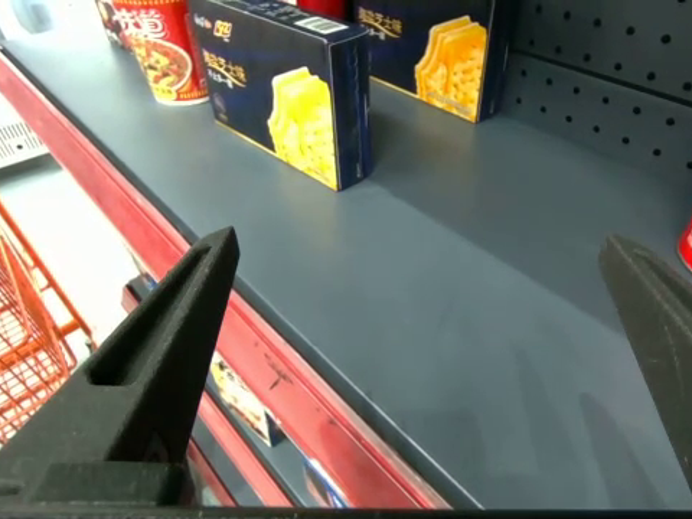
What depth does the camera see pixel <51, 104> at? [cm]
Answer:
41.3 cm.
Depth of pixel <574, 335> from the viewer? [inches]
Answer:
8.7 in.
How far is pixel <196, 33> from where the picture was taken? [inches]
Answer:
13.2 in.
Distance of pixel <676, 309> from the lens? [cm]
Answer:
8.7 cm.
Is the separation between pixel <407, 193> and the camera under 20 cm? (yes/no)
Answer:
No.
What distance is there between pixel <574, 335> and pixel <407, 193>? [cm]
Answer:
13.6 cm.
